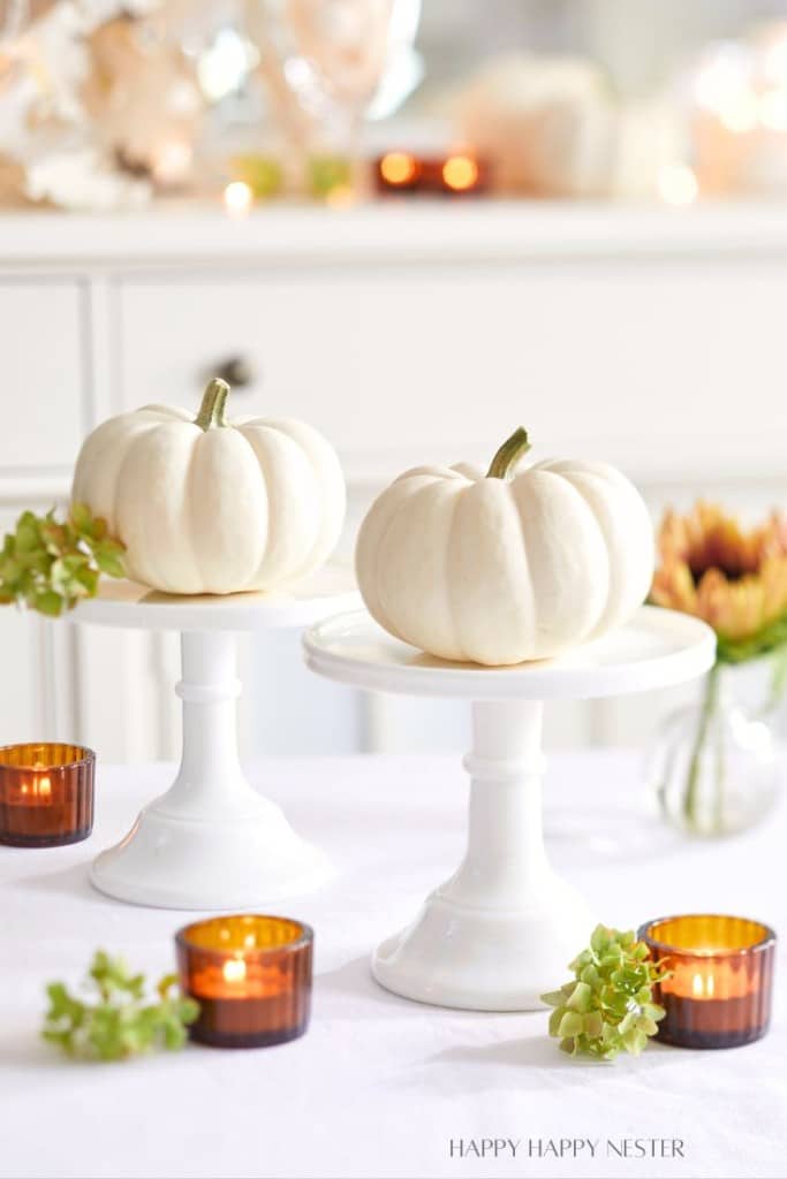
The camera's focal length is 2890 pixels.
i wonder if the white cake stand at (506, 850) is wider than 1.2 ft
no
camera to the green hydrangea sprig at (116, 1014) distance pls
Roughly is fine.
~5 ft
would the amber glass votive holder at (247, 979) be more than 0.1 ft across
yes
Along the viewing direction, how far away is the white cake stand at (506, 850)? Roughly is fine.
~5 ft
narrower than 0.7 ft, the white pumpkin at (506, 556)?
yes
